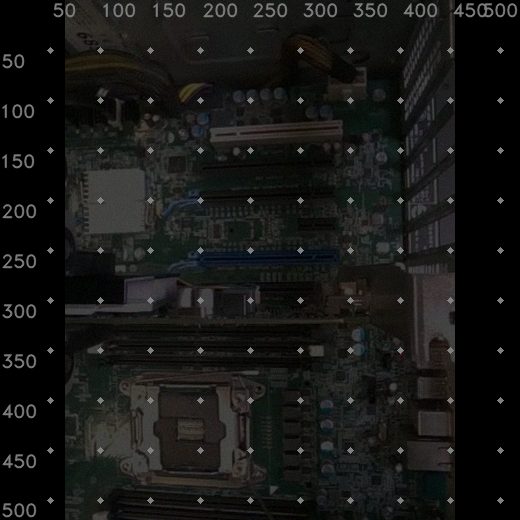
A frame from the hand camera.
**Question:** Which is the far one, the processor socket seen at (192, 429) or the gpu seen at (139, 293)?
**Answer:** processor socket

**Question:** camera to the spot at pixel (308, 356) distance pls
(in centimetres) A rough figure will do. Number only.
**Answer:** 30

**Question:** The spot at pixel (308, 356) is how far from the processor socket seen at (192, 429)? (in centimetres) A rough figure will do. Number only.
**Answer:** 9

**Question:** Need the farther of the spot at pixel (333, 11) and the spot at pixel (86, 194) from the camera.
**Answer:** spot at pixel (86, 194)

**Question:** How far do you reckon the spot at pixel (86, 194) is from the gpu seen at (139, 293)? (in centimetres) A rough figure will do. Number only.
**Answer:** 20

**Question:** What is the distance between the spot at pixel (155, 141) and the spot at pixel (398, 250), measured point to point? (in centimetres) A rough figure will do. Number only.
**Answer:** 18

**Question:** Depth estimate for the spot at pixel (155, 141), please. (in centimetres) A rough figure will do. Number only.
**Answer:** 32

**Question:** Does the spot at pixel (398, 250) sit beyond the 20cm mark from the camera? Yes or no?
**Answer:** Yes

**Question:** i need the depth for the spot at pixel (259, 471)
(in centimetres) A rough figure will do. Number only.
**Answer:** 30

